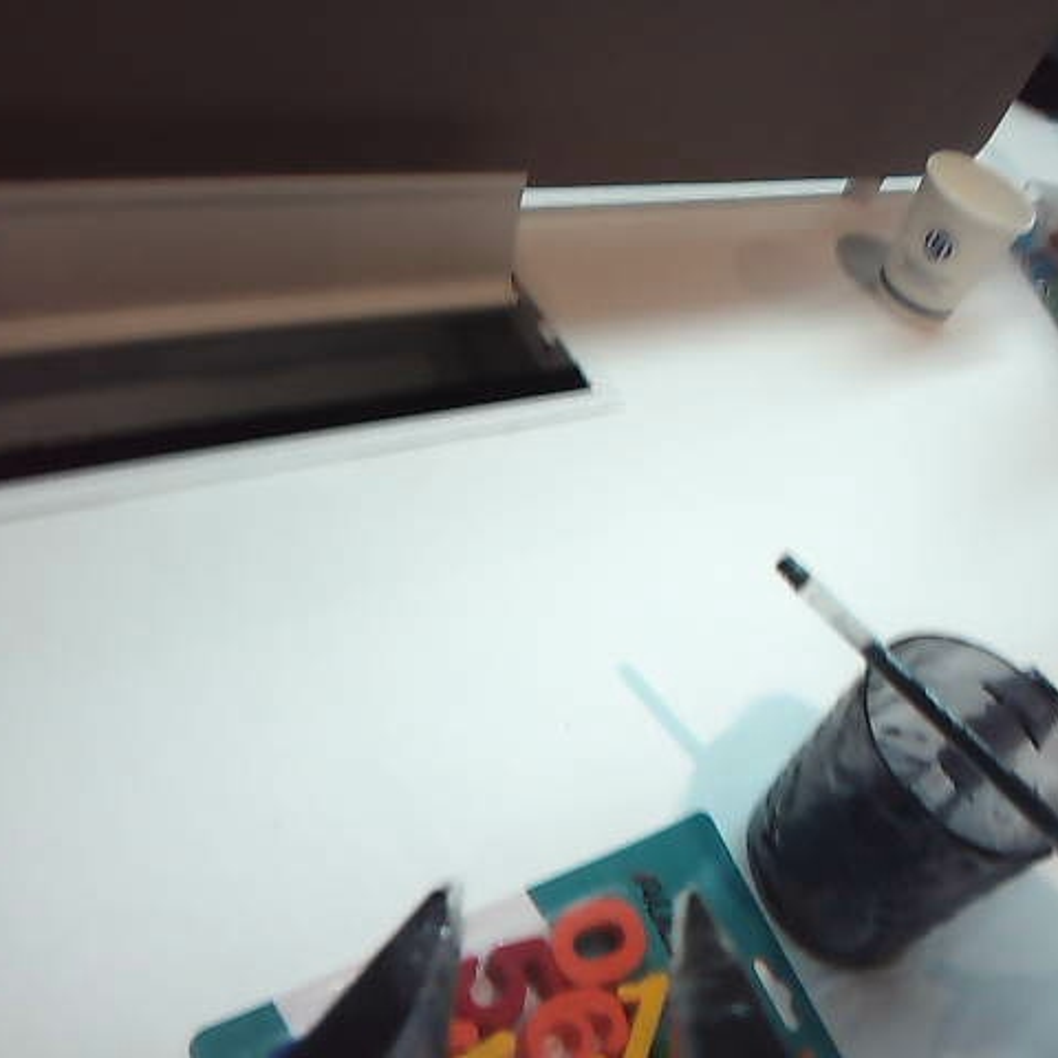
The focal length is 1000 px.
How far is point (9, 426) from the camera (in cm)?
37.9
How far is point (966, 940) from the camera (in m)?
0.378
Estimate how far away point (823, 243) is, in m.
0.682
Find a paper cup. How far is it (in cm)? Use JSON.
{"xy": [968, 210], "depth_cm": 58.6}
